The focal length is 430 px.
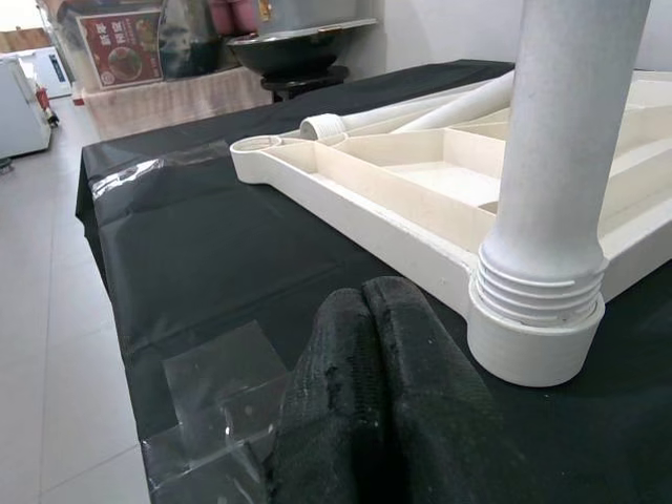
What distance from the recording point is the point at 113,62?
102.5 centimetres

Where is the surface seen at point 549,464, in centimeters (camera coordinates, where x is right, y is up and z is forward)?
(7.8, -7.8, 15.7)

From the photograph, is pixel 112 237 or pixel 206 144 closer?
pixel 112 237

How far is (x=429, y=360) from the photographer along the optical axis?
0.067 meters

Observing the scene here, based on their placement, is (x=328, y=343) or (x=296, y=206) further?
(x=296, y=206)

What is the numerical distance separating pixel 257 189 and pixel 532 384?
299 millimetres

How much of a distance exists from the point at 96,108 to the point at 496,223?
1127mm

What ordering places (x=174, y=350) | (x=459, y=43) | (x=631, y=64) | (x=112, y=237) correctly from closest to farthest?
1. (x=631, y=64)
2. (x=174, y=350)
3. (x=112, y=237)
4. (x=459, y=43)

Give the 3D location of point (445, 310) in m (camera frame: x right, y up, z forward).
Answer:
(0.058, -0.030, 0.232)

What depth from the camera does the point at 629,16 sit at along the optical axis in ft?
0.419

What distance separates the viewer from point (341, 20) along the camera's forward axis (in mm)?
968

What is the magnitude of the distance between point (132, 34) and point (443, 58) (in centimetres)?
73.8

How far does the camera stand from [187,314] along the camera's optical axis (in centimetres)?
25.5

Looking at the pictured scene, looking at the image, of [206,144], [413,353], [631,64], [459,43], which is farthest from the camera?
[459,43]

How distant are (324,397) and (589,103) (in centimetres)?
13.5

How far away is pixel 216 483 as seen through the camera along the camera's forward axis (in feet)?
0.544

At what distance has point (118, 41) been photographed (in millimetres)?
1013

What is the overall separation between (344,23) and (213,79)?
1.273 ft

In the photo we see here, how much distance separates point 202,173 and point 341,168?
0.163 metres

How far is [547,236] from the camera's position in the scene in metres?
0.163

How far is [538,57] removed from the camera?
0.461 ft

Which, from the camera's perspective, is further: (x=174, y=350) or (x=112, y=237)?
(x=112, y=237)

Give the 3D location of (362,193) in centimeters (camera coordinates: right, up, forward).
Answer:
(2.0, 5.1, 35.6)
